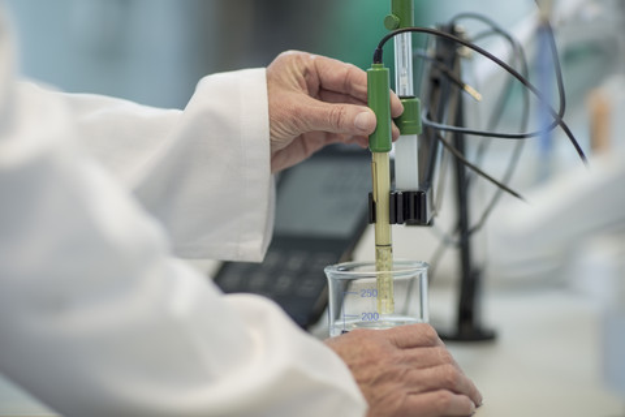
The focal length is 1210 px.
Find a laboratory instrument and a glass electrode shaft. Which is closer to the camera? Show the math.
Laboratory instrument: pixel (307, 232), depth ≈ 118.2 cm
Glass electrode shaft: pixel (380, 184), depth ≈ 81.8 cm
Depths: 81.8 < 118.2
Closer: glass electrode shaft
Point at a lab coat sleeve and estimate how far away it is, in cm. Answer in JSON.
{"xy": [192, 163], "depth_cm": 96.4}
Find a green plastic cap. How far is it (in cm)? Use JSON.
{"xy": [379, 107], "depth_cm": 81.9}
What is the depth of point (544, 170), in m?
1.513
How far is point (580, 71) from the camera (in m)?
1.380
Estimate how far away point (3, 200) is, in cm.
62.6
